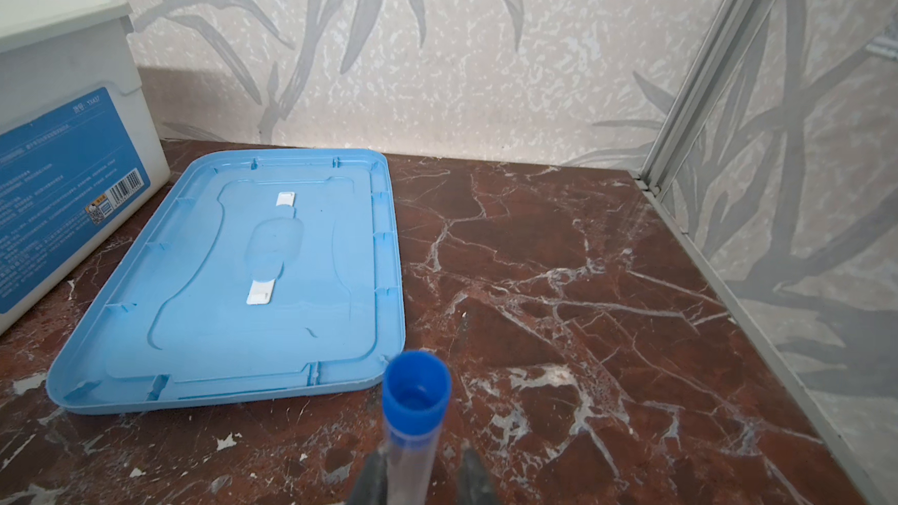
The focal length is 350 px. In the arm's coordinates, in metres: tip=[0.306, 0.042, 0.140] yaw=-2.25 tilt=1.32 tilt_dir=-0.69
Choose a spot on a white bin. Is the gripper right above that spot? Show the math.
White bin: pixel (53, 163)
Going straight down, the gripper lands at: (413, 465)
Offset right in the picture ~ -0.300 m
Offset up in the picture ~ 0.237 m
Picture right, in the arm's axes = (cos(yaw), sin(yaw)) = (cos(-2.25), sin(-2.25)) = (-0.628, -0.778)
Picture up, in the arm's axes = (-sin(yaw), cos(yaw)) = (0.778, -0.628)
Move = offset right * picture right + offset up * picture up = -0.300 * (-0.628, -0.778) + 0.237 * (0.778, -0.628) = (0.373, 0.085) m
Goal = tip + move = (0.306, 0.042) + (0.373, 0.085) = (0.679, 0.127) m
Distance to move = sqrt(0.373**2 + 0.085**2) = 0.383 m
Lined up (within 0.02 m)? 0.383 >= 0.02, so no
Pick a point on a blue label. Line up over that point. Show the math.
Blue label: pixel (36, 189)
Going straight down, the gripper lands at: (413, 465)
Offset right in the picture ~ -0.303 m
Offset up in the picture ~ 0.214 m
Picture right, in the arm's axes = (cos(yaw), sin(yaw)) = (cos(-2.25), sin(-2.25)) = (-0.628, -0.778)
Picture up, in the arm's axes = (-sin(yaw), cos(yaw)) = (0.778, -0.628)
Move = offset right * picture right + offset up * picture up = -0.303 * (-0.628, -0.778) + 0.214 * (0.778, -0.628) = (0.357, 0.101) m
Goal = tip + move = (0.306, 0.042) + (0.357, 0.101) = (0.663, 0.143) m
Distance to move = sqrt(0.357**2 + 0.101**2) = 0.371 m
Already lined up (within 0.02 m)? 0.371 >= 0.02, so no
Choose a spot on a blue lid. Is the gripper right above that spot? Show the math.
Blue lid: pixel (247, 304)
Going straight down, the gripper lands at: (413, 465)
Offset right in the picture ~ -0.139 m
Offset up in the picture ~ 0.167 m
Picture right, in the arm's axes = (cos(yaw), sin(yaw)) = (cos(-2.25), sin(-2.25)) = (-0.628, -0.778)
Picture up, in the arm's axes = (-sin(yaw), cos(yaw)) = (0.778, -0.628)
Move = offset right * picture right + offset up * picture up = -0.139 * (-0.628, -0.778) + 0.167 * (0.778, -0.628) = (0.217, 0.003) m
Goal = tip + move = (0.306, 0.042) + (0.217, 0.003) = (0.523, 0.045) m
Distance to move = sqrt(0.217**2 + 0.003**2) = 0.217 m
Lined up (within 0.02 m)? 0.217 >= 0.02, so no
